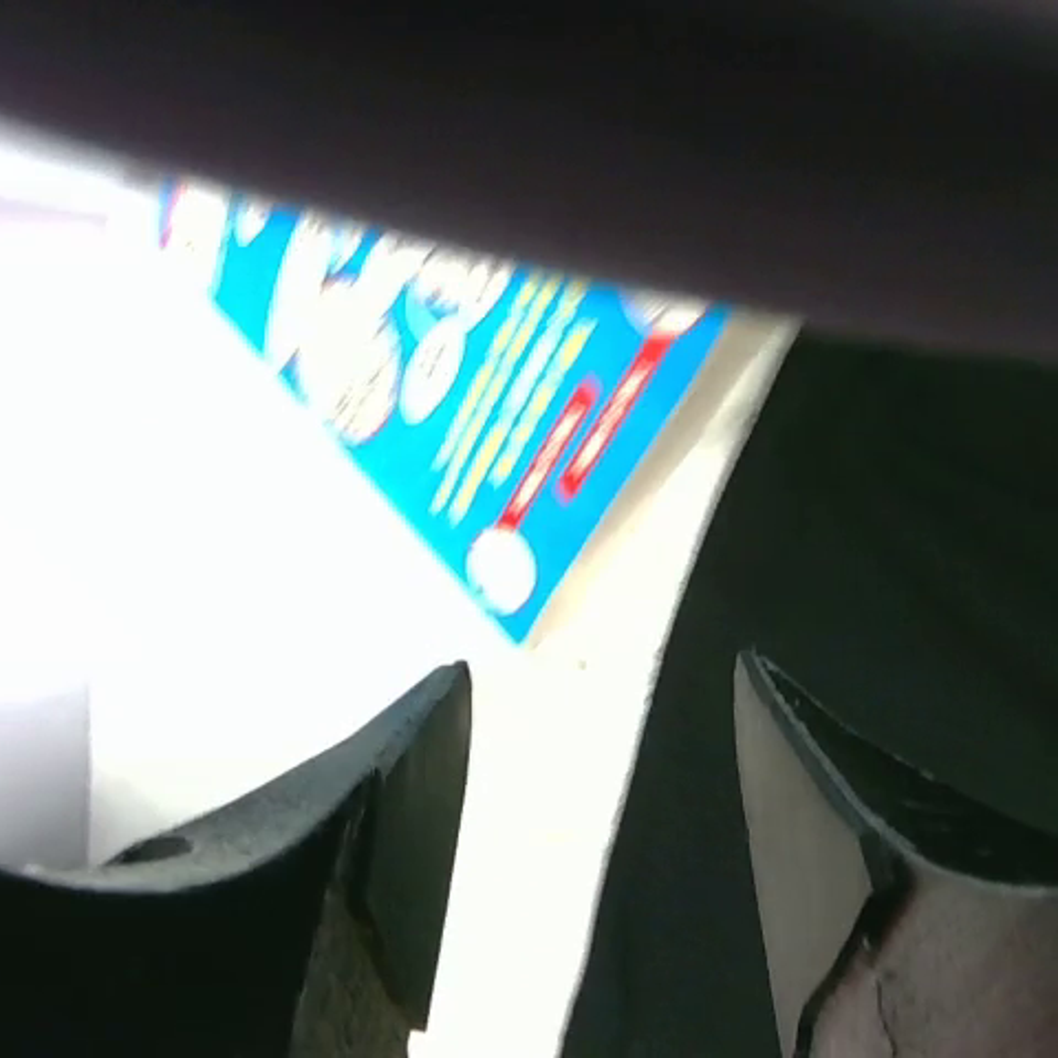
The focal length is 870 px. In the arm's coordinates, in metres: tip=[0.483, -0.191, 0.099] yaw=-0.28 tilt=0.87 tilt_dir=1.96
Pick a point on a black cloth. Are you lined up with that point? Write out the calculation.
Black cloth: at (1032, 571)
Spot straight below the gripper: (801, 544)
Offset right in the image ≈ 0.053 m
Offset up in the image ≈ 0.001 m
Image right, in the arm's axes = (cos(yaw), sin(yaw)) = (cos(-0.28), sin(-0.28)) = (0.961, -0.276)
Image up, in the arm's axes = (-sin(yaw), cos(yaw)) = (0.276, 0.961)
Move = offset right * image right + offset up * image up = 0.053 * (0.961, -0.276) + 0.001 * (0.276, 0.961) = (0.051, -0.014) m
Goal = tip + move = (0.483, -0.191) + (0.051, -0.014) = (0.534, -0.205) m
Distance to move = sqrt(0.051^2 + (-0.014)^2) = 0.053 m
Lined up (within 0.02 m)? 0.053 >= 0.02, so no
